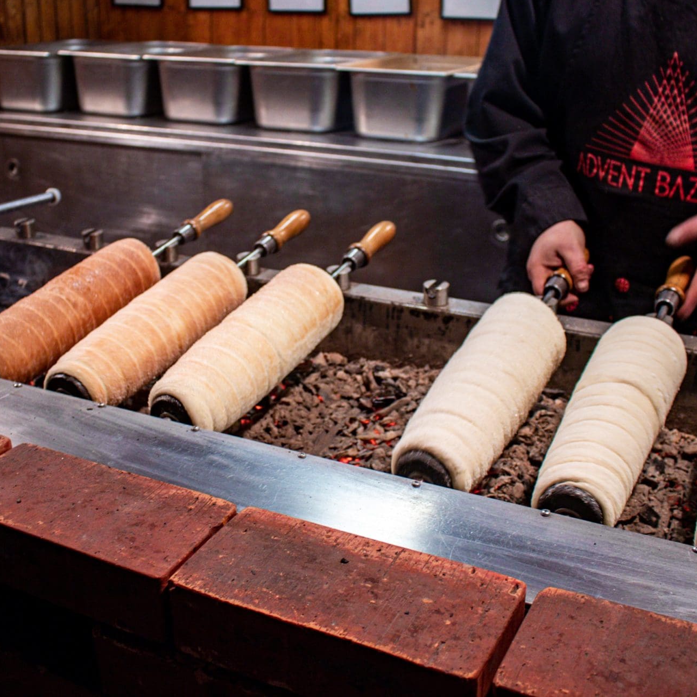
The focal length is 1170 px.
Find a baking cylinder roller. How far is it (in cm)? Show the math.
Position in the image: (258, 343)
Edges: (163, 416), (394, 226)
Size in the image = √((394 − 163)² + (416 − 226)²) = 299 px
Physical size ≈ 32.1 cm
Distance = focal length × physical size ÷ size in the image = 1170 × 32.1 ÷ 299 = 125.6 cm
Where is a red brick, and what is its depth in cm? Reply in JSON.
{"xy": [78, 533], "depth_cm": 93.5}
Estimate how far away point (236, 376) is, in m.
1.21
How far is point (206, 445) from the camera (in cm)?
106.4
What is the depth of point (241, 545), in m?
0.92
